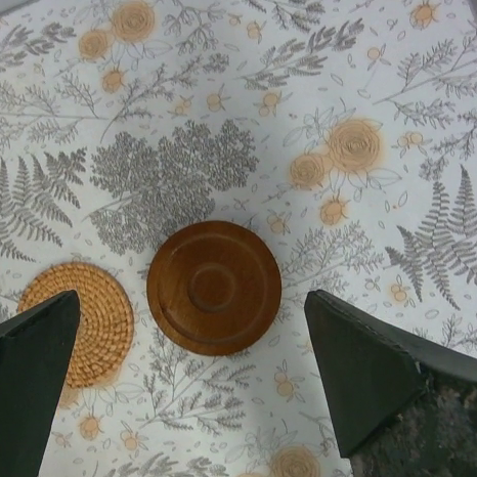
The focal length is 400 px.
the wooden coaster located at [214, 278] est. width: 108 millimetres.
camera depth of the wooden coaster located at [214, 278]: 326 millimetres.
